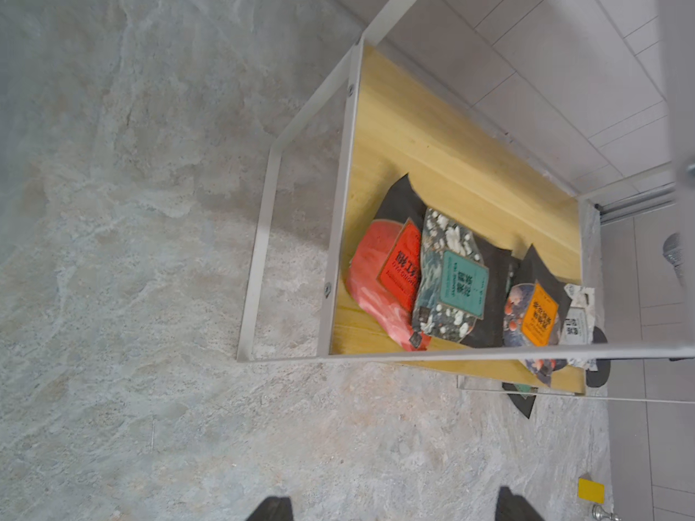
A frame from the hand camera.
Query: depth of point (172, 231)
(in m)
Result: 0.330
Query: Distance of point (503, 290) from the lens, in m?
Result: 0.269
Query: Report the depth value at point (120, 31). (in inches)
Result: 13.6
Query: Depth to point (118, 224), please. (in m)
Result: 0.313
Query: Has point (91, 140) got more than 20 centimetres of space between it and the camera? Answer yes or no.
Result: yes
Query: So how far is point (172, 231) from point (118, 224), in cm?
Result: 3.5
